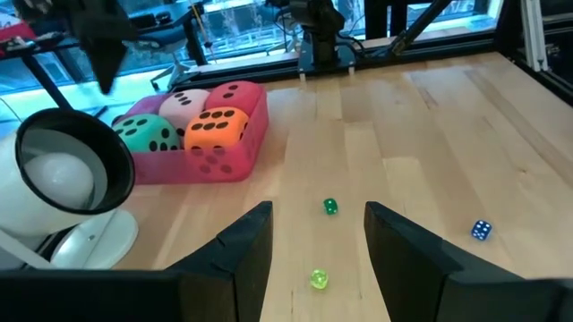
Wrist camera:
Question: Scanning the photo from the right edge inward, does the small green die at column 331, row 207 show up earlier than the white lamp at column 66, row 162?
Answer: Yes

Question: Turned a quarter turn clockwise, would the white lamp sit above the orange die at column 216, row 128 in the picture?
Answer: Yes

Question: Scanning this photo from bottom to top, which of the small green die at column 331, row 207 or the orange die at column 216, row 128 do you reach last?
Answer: The orange die

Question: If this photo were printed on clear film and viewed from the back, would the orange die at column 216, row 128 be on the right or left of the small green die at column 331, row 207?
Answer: Right

